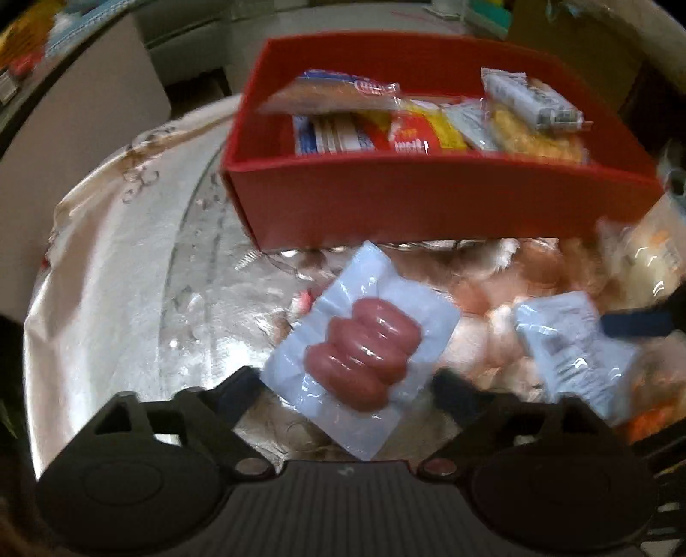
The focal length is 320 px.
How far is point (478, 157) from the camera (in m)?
0.128
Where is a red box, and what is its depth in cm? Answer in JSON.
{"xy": [315, 200], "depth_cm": 15.2}
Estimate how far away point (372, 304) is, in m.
0.150
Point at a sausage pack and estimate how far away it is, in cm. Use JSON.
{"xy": [358, 401], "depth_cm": 13.4}
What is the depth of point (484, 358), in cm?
16.3
